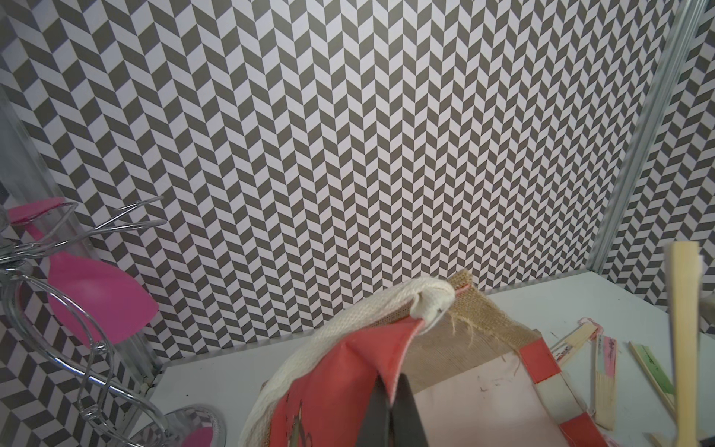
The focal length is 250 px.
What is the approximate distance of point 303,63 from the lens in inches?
15.21

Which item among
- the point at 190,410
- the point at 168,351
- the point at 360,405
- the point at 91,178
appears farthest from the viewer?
the point at 168,351

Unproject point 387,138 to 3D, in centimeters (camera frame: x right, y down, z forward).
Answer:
(1.9, -17.5, 46.5)

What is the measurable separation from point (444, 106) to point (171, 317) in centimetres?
65.4

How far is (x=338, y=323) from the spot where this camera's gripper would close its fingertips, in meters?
0.029

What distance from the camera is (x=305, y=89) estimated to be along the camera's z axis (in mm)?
401

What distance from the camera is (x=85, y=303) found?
0.300m

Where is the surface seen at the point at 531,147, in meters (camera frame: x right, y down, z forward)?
(0.337, -0.189, 0.547)

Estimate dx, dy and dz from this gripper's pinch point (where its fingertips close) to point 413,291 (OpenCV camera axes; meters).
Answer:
(0.016, -0.029, 0.014)

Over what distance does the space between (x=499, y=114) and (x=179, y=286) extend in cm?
69.7

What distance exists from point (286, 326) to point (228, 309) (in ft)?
0.406

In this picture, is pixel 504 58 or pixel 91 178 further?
pixel 504 58

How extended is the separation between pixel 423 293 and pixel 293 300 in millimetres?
493

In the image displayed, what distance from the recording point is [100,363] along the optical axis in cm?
42.3

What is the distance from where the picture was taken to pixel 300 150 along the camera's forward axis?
0.434 metres

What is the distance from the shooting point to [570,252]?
0.718 m

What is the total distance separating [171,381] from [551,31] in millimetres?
946

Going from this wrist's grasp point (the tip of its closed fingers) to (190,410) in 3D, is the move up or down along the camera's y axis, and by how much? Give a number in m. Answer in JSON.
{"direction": "down", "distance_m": 0.213}

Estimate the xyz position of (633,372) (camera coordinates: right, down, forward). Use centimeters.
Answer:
(47.7, 23.2, 46.3)

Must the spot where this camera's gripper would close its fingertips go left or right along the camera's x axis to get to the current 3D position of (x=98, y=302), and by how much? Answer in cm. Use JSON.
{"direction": "left", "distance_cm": 34.8}

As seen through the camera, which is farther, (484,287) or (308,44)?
(484,287)

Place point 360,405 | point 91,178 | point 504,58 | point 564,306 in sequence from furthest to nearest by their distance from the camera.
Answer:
point 564,306
point 504,58
point 91,178
point 360,405

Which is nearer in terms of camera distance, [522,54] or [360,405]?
[360,405]

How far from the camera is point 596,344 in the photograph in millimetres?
517

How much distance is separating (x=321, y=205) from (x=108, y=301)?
31.8 centimetres

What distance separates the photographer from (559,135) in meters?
0.553

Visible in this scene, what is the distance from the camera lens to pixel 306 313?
0.567 meters
